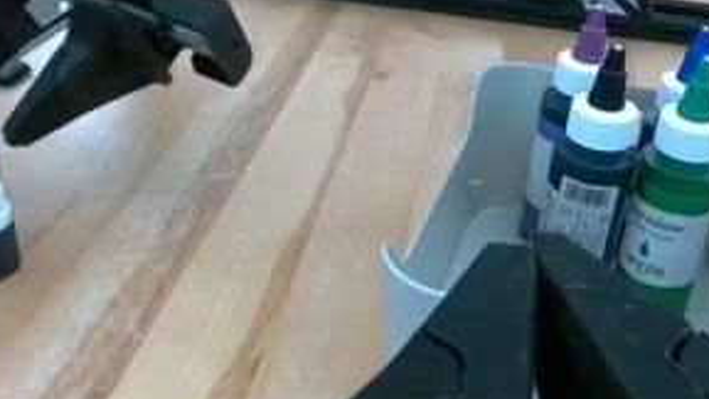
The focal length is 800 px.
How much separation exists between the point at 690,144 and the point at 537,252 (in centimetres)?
22.8

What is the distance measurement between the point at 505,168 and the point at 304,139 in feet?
0.434

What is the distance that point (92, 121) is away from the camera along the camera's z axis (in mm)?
484

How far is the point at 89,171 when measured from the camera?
43.6 centimetres

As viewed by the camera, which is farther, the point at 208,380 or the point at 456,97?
the point at 456,97

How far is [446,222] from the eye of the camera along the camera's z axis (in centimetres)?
34.5

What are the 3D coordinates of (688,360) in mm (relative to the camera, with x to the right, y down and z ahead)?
(29, 14, 67)

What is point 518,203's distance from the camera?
0.414m

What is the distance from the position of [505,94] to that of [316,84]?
0.191 m

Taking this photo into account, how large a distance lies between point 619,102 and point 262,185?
19.9cm

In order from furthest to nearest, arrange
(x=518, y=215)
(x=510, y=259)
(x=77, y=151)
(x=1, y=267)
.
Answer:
(x=77, y=151) → (x=518, y=215) → (x=1, y=267) → (x=510, y=259)

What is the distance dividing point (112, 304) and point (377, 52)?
0.319 metres

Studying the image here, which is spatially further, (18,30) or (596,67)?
(18,30)

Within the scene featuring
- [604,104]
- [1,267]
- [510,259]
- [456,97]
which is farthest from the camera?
[456,97]

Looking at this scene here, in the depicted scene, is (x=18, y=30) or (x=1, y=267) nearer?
(x=1, y=267)

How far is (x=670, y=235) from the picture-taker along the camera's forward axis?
312mm

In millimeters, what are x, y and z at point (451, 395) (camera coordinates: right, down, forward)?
(8, 15, 64)

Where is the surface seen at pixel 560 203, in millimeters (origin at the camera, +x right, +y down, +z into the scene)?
(85, 1, 324)

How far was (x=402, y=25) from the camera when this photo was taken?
2.144 feet

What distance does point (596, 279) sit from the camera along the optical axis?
8.7 cm

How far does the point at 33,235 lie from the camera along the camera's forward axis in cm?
38.8

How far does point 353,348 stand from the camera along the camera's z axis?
33.2 centimetres

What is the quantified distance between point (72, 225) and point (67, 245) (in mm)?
16
